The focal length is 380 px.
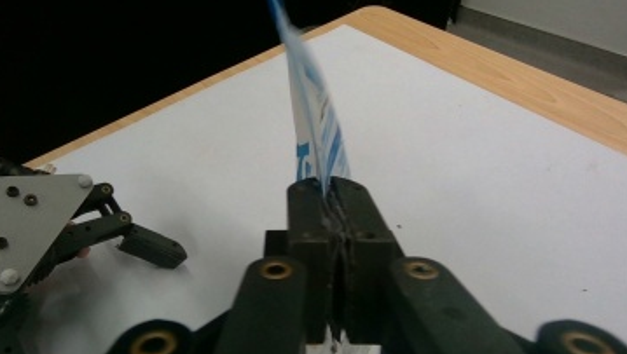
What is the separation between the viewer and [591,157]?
12.14 inches

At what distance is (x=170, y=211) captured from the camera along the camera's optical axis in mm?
290

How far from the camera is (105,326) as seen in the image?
229 mm

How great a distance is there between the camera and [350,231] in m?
0.082

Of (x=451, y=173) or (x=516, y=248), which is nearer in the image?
(x=516, y=248)

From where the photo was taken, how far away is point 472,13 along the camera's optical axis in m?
1.711

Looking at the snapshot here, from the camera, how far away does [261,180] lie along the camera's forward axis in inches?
12.14

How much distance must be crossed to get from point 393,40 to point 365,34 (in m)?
0.046

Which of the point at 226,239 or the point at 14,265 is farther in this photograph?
the point at 226,239

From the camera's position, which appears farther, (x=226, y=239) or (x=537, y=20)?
(x=537, y=20)

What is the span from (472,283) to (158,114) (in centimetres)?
31.7

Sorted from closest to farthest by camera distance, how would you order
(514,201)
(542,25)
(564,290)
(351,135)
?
(564,290)
(514,201)
(351,135)
(542,25)

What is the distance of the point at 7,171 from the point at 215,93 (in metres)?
0.252

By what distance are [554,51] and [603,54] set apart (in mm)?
159

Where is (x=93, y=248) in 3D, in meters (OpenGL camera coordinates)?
(-0.163, -0.053, -0.270)

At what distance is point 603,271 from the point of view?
24.3 centimetres

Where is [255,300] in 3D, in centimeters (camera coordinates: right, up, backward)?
(-1.0, -2.0, -6.1)

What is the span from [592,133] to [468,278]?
0.708 feet

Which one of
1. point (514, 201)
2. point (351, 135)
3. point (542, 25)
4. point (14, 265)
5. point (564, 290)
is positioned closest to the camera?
point (14, 265)

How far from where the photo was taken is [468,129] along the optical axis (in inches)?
13.25

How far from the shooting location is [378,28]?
51.0cm

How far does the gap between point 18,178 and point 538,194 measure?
316 millimetres

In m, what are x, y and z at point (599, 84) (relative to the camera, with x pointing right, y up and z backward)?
(1.092, 0.353, -1.520)
